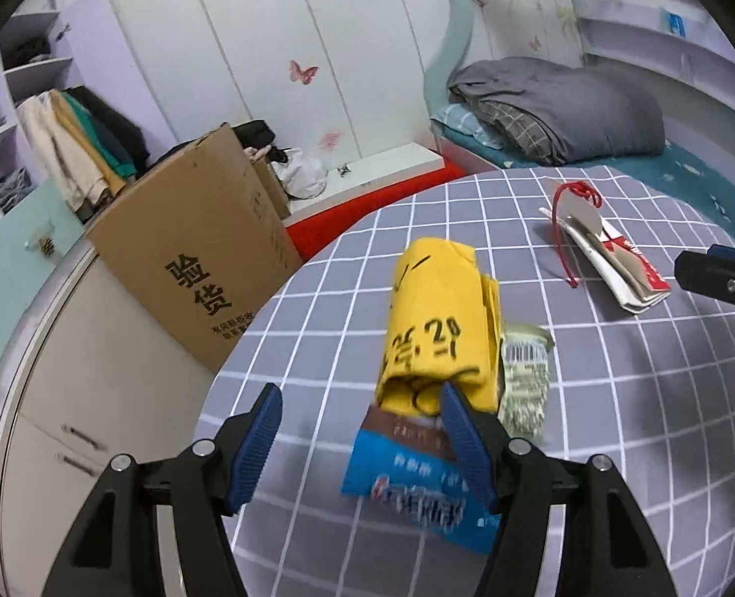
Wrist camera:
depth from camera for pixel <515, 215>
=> 23.9cm
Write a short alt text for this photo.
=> Gripper fingers reach toward a yellow package and snack wrappers on a grey checked tabletop in a bedroom.
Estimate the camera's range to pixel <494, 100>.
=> 84.1cm
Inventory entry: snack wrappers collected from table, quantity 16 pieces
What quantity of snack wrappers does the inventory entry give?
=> The entry gives a quantity of 16 pieces.
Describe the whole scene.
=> A grey surface with a white grid pattern holds a yellow package, a blue and brown wrapper, a pale green packet and a folded item with a red cord. Behind it are a large cardboard box, a bed with grey bedding, and shelves with hanging clothes. Dark gripper fingers with blue pads show at the edges of the view.
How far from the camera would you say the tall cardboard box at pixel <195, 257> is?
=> 69.4cm
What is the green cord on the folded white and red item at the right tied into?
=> The cord on that item is red, not green, and it is looped into a knot or bow.
